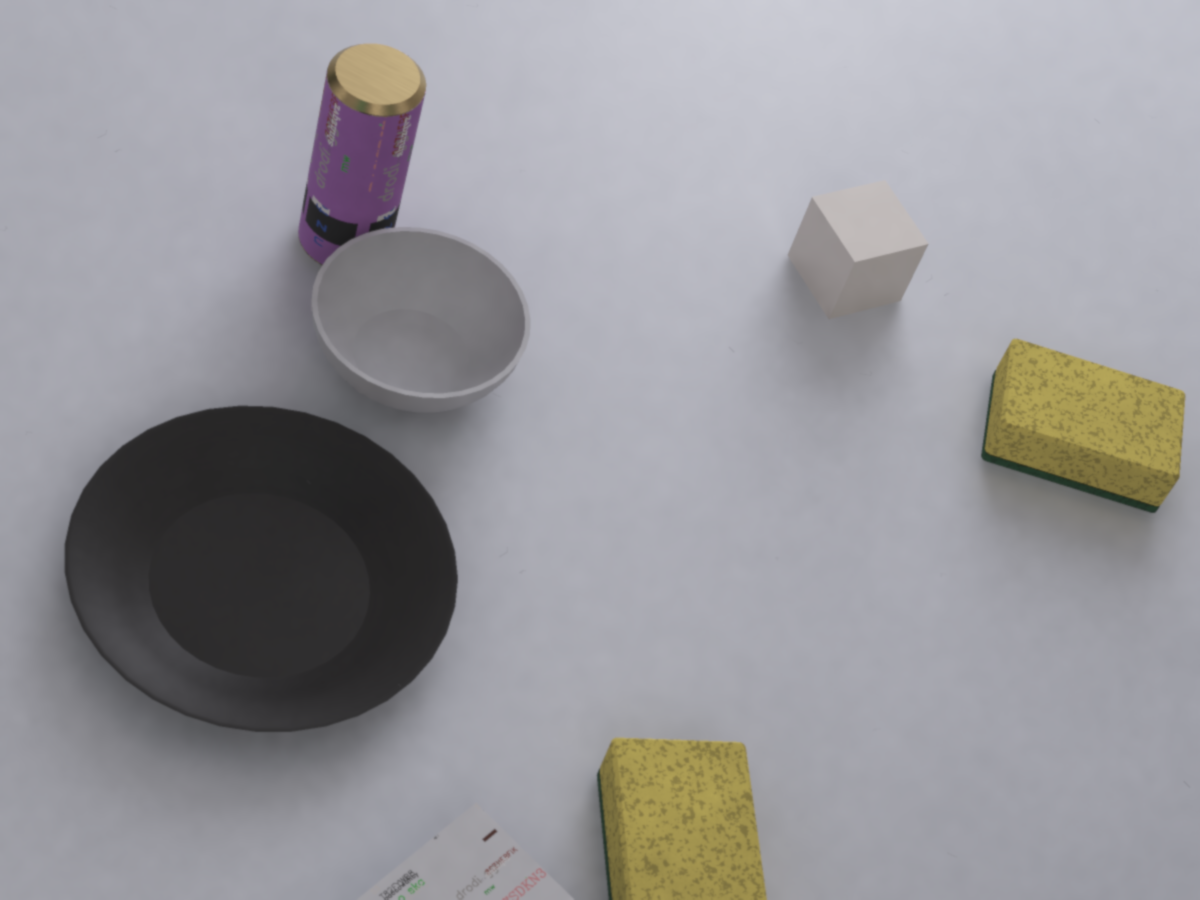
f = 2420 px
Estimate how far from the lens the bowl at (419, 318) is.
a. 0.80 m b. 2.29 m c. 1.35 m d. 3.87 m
c. 1.35 m
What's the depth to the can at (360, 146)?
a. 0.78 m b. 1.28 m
b. 1.28 m
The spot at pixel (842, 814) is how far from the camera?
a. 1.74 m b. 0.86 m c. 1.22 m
c. 1.22 m
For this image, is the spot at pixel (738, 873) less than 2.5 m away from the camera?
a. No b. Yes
b. Yes
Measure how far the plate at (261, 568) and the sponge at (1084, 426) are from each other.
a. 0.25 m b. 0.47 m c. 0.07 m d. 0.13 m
b. 0.47 m
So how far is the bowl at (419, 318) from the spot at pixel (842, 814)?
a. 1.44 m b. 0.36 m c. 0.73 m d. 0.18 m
b. 0.36 m
